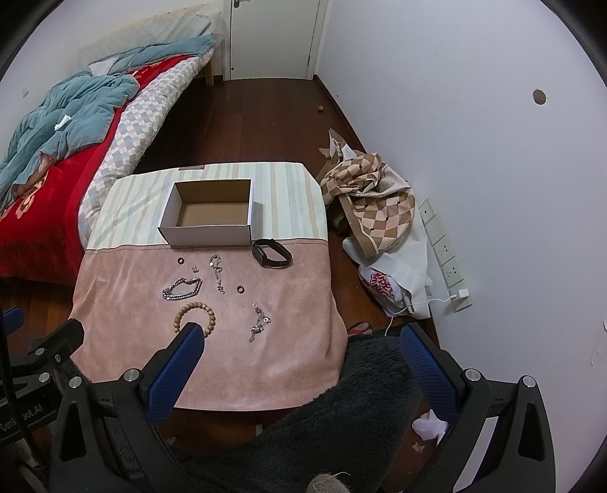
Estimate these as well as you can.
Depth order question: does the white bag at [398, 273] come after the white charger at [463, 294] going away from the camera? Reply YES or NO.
YES

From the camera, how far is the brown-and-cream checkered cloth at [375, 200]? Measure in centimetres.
Close to 86.7 cm.

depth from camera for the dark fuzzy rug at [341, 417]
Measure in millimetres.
I'd say 260 mm.

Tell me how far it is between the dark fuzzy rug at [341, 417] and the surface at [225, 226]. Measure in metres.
Just about 0.350 m.

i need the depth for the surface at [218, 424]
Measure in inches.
The camera is 24.1 in from the surface at [218, 424].

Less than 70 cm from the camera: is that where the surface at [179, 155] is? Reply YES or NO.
NO

